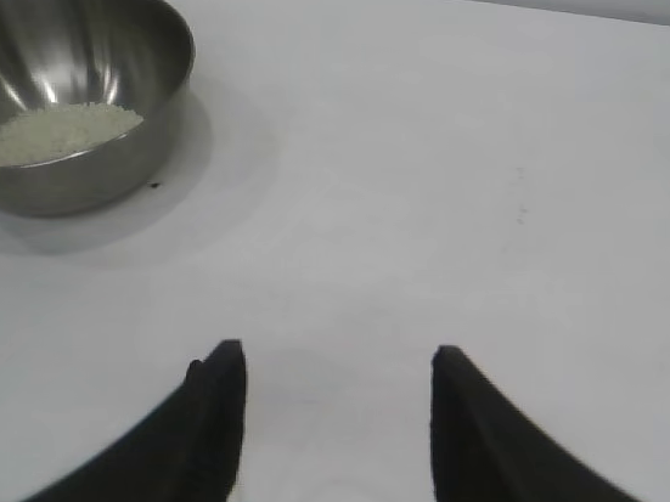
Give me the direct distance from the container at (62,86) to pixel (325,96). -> 18.1 cm
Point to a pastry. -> I don't see any pastry in this image.
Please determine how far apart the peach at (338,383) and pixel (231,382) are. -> I'd need a view that shows the peach, and this one doesn't.
